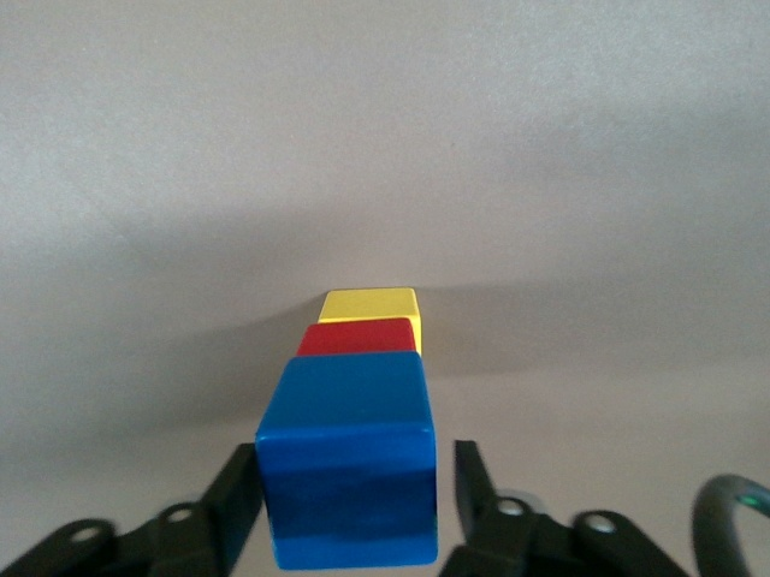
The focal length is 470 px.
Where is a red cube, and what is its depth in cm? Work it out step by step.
Pixel: (357, 338)
Endpoints: (302, 340), (413, 334)
Span in the image = sqrt((413 - 302)^2 + (340 - 334)^2) = 111 px
Actual span: about 4.7 cm
Depth = focal length * actual span / span in the image = 470 * 4.7 / 111 = 19.9 cm
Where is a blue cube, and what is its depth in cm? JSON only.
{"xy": [348, 464], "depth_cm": 13.0}
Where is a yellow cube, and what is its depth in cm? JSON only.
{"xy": [369, 304], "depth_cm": 23.9}
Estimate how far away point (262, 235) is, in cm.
25.6
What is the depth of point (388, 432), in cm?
12.9
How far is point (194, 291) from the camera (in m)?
0.27
